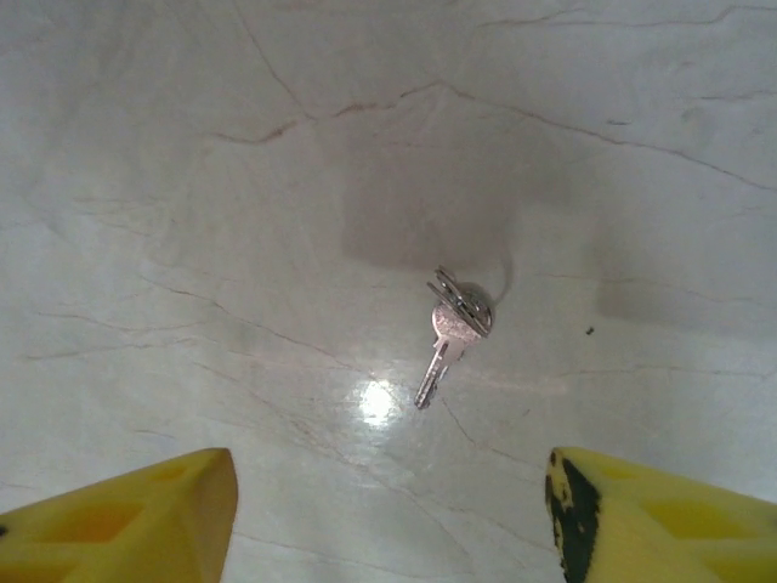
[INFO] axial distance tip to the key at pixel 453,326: 4.7 centimeters.
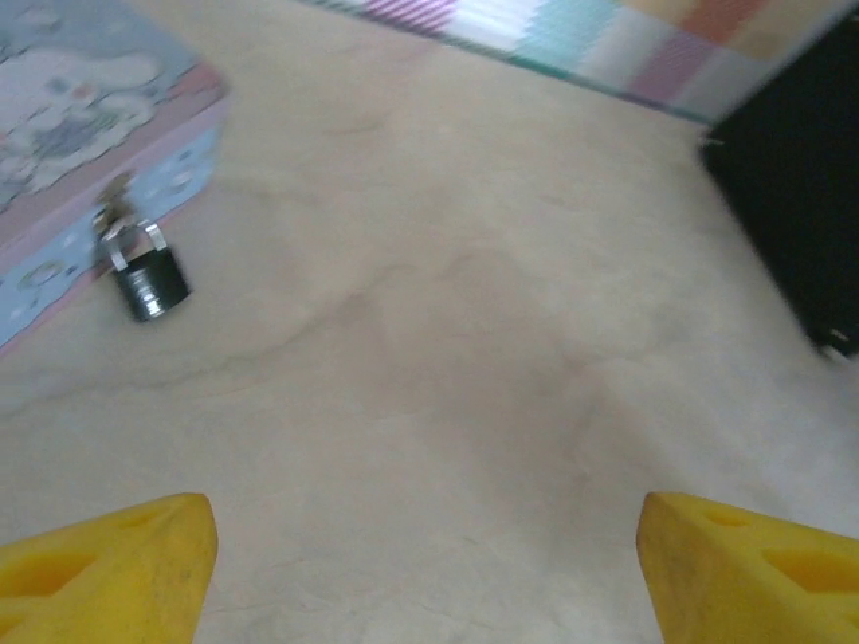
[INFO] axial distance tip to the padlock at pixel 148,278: 17.3 centimeters.
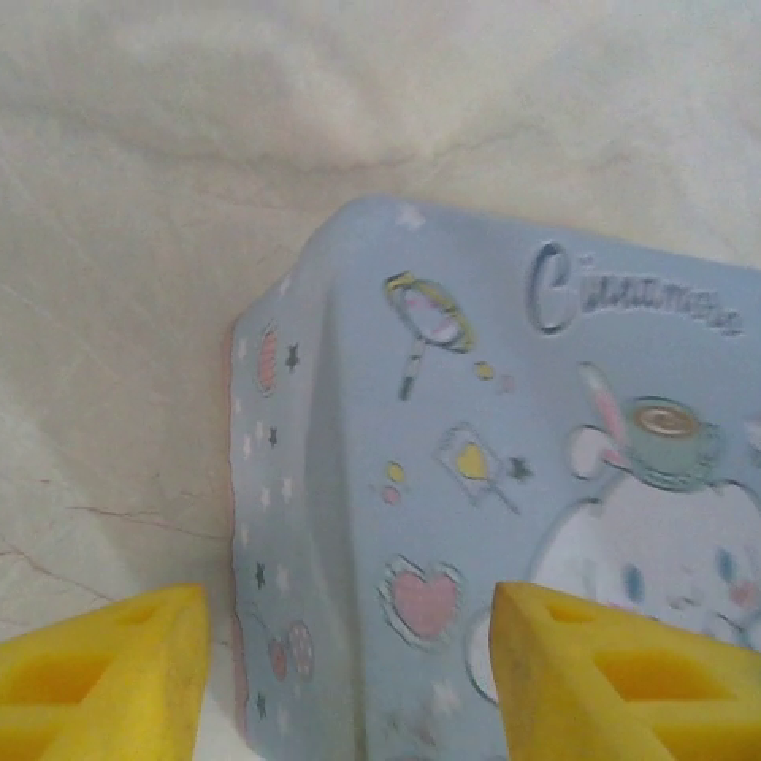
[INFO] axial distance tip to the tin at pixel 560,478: 4.2 centimeters.
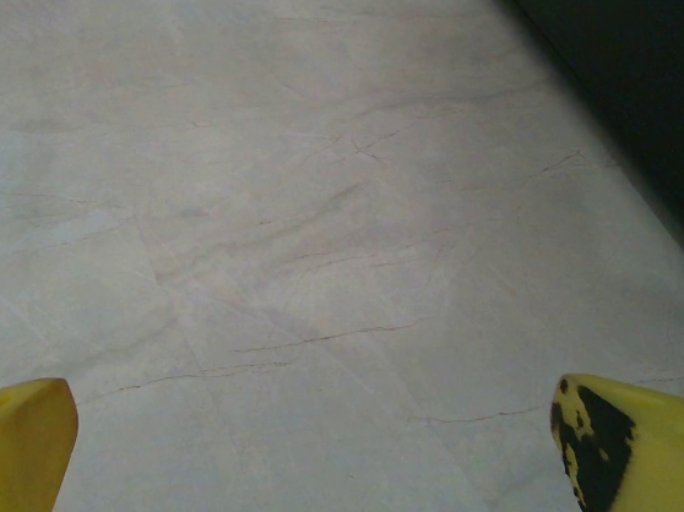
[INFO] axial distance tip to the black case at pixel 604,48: 14.5 centimeters.
